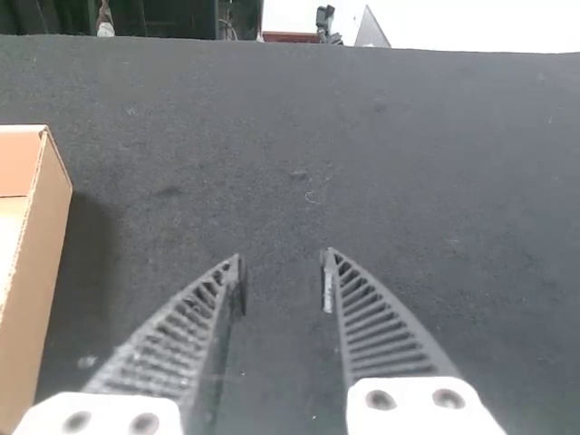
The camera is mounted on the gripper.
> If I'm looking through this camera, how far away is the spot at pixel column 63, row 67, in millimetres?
335
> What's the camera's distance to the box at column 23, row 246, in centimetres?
17
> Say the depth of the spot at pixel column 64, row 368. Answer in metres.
0.19
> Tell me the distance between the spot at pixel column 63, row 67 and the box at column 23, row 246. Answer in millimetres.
220
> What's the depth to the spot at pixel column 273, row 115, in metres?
0.32
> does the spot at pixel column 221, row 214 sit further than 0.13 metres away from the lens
yes
